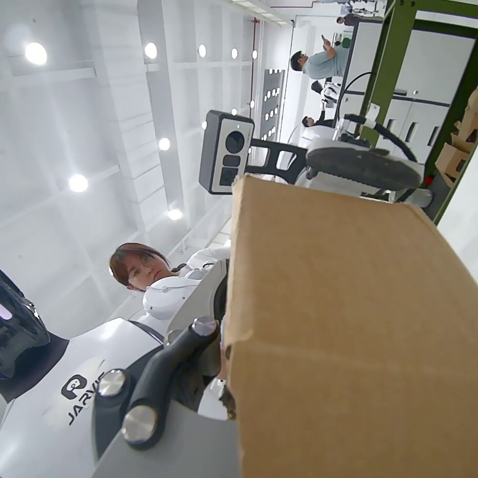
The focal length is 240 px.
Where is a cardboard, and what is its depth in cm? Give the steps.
Location: (451, 161)
Endpoints: (445, 174), (456, 148)
Size in the image = sqrt((456 - 445)^2 + (174 - 148)^2) = 28 px
Real size: about 7.5 cm
Depth = focal length * real size / size in the image = 240 * 7.5 / 28 = 64.3 cm
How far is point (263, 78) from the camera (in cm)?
598.8
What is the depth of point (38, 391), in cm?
32.7
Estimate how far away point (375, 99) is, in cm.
63.4
